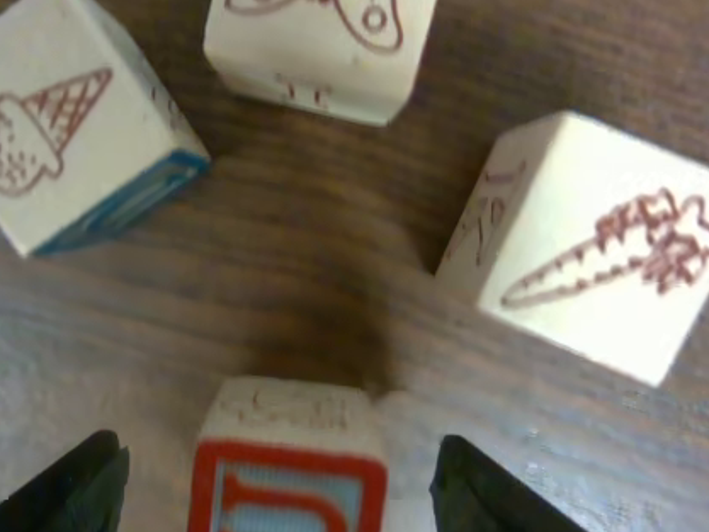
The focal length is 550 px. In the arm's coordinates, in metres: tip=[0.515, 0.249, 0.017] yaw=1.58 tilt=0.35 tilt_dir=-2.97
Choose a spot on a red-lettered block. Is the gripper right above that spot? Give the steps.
Red-lettered block: at (288, 483)
Where the gripper would land: (274, 462)
Gap right in the picture ≈ 0.003 m
Gap up in the picture ≈ 0.001 m
Picture right, in the arm's axes = (cos(yaw), sin(yaw)) = (cos(1.58), sin(1.58)) = (-0.009, 1.000)
Picture up, in the arm's axes = (-sin(yaw), cos(yaw)) = (-1.000, -0.009)
Move = gap right × picture right + gap up × picture up = 0.003 × (-0.009, 1.000) + 0.001 × (-1.000, -0.009) = (-0.001, 0.003) m
New position = tip + move = (0.515, 0.249) + (-0.001, 0.003) = (0.514, 0.252) m
Distance to move = √((-0.001)² + 0.003²) = 0.003 m
Lined up (within 0.02 m)? 0.003 < 0.02, so yes
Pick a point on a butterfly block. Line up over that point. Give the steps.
Butterfly block: at (322, 17)
Where the gripper would land: (274, 462)
Gap right in the picture ≈ 0.007 m
Gap up in the picture ≈ 0.071 m
Picture right, in the arm's axes = (cos(yaw), sin(yaw)) = (cos(1.58), sin(1.58)) = (-0.009, 1.000)
Picture up, in the arm's axes = (-sin(yaw), cos(yaw)) = (-1.000, -0.009)
Move = gap right × picture right + gap up × picture up = 0.007 × (-0.009, 1.000) + 0.071 × (-1.000, -0.009) = (-0.071, 0.006) m
New position = tip + move = (0.515, 0.249) + (-0.071, 0.006) = (0.444, 0.255) m
Distance to move = √((-0.071)² + 0.006²) = 0.071 m
Lined up already (within 0.02 m)? 0.071 ≥ 0.02, so no
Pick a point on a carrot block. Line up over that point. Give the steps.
Carrot block: at (604, 235)
Where the gripper would land: (274, 462)
Gap right in the picture ≈ 0.048 m
Gap up in the picture ≈ 0.040 m
Picture right, in the arm's axes = (cos(yaw), sin(yaw)) = (cos(1.58), sin(1.58)) = (-0.009, 1.000)
Picture up, in the arm's axes = (-sin(yaw), cos(yaw)) = (-1.000, -0.009)
Move = gap right × picture right + gap up × picture up = 0.048 × (-0.009, 1.000) + 0.040 × (-1.000, -0.009) = (-0.040, 0.048) m
New position = tip + move = (0.515, 0.249) + (-0.040, 0.048) = (0.475, 0.297) m
Distance to move = √((-0.040)² + 0.048²) = 0.062 m
Lined up already (within 0.02 m)? 0.062 ≥ 0.02, so no
